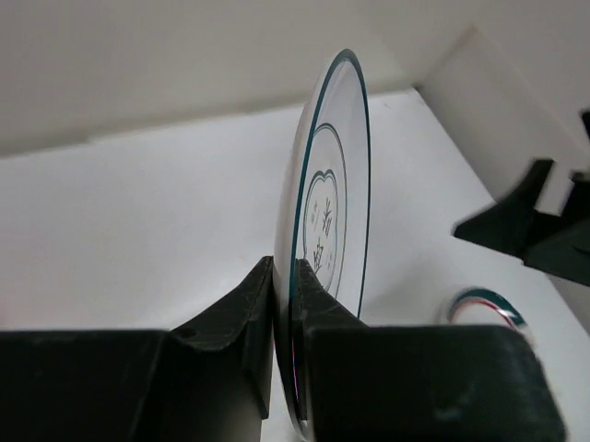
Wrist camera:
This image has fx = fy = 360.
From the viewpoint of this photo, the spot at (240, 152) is 525 millimetres away.
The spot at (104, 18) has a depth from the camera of 333 millimetres.
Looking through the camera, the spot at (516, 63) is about 629 millimetres away.
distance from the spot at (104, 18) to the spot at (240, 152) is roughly 231 millimetres
